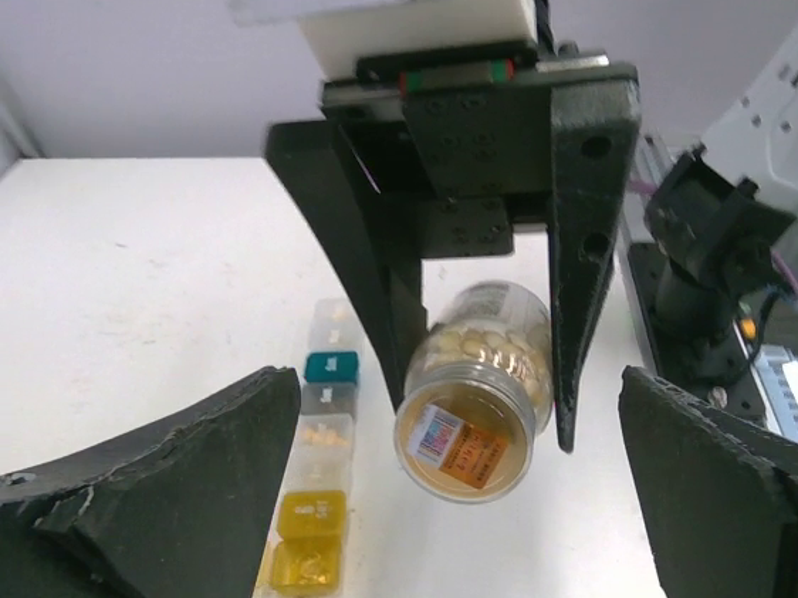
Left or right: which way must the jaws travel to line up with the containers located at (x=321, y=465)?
left

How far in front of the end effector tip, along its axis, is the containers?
approximately 7.5 cm

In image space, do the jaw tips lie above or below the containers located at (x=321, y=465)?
above

